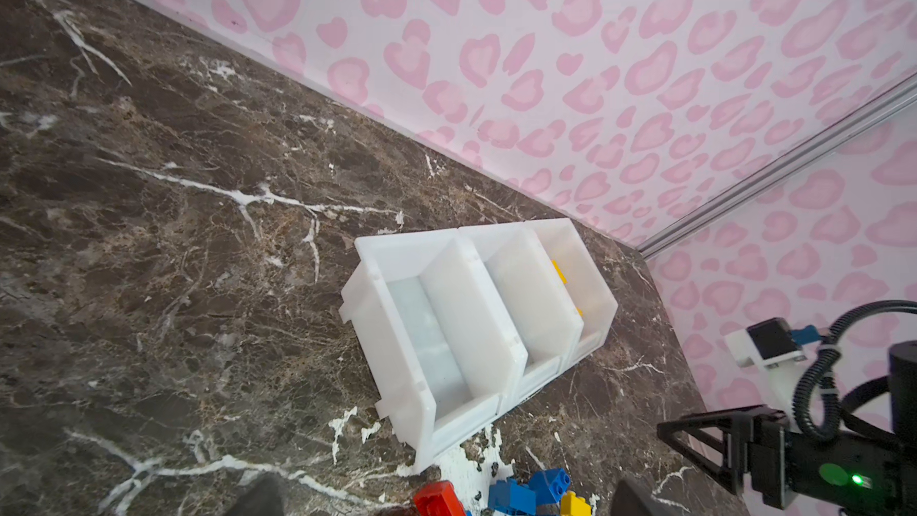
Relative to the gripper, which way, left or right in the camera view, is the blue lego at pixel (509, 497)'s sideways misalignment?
right
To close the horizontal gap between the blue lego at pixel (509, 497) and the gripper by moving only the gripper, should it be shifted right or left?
right
